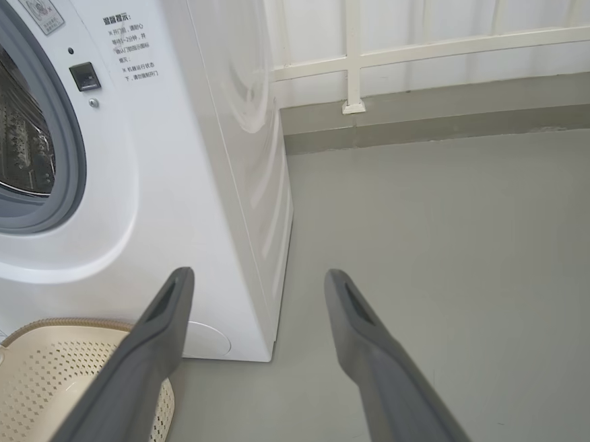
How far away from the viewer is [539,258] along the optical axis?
24.66 inches

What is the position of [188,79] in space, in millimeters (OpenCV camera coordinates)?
(-84, -113, 257)

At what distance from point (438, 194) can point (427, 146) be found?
249 mm

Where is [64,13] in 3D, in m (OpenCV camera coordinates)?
(-0.175, -0.161, 0.231)

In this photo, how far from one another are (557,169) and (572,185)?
0.221 feet

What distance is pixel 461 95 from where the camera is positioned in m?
1.093

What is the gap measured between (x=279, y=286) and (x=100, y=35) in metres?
0.456

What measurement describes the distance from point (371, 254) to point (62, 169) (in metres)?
0.548

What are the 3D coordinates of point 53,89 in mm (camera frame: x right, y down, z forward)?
(-214, -118, 269)

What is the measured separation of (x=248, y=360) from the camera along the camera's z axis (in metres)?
0.495

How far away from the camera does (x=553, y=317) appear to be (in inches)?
20.95

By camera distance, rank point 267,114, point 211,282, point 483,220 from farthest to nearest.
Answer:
point 483,220
point 267,114
point 211,282

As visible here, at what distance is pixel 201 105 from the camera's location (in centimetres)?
27.8

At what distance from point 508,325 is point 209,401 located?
45.6cm

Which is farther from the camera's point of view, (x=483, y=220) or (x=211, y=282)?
(x=483, y=220)

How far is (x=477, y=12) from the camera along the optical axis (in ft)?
3.139

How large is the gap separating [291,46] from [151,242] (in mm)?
888

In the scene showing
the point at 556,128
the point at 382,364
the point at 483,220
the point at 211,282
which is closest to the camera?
the point at 382,364

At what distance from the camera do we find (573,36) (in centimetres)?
94.1

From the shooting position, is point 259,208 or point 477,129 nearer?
point 259,208

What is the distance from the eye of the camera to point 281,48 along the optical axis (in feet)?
3.366

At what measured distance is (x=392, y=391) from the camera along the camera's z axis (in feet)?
0.228

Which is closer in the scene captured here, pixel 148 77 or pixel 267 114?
pixel 148 77
